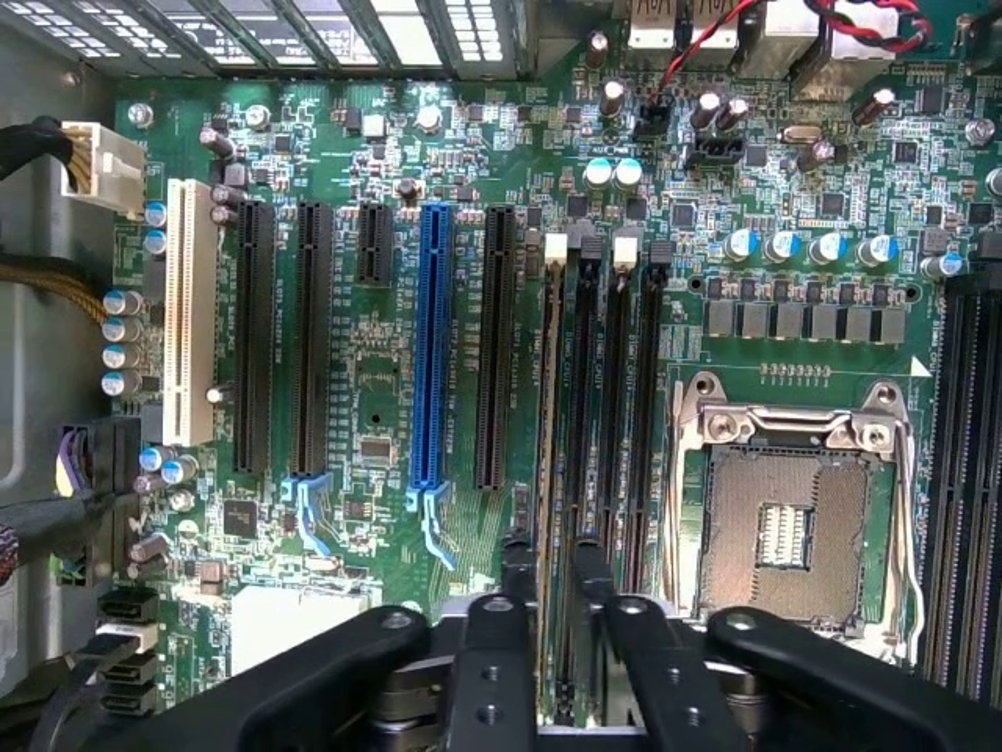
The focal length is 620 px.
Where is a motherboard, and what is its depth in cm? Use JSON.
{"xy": [450, 321], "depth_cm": 20.4}
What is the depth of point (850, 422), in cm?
19.2
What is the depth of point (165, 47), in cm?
18.8
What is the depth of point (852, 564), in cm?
19.5
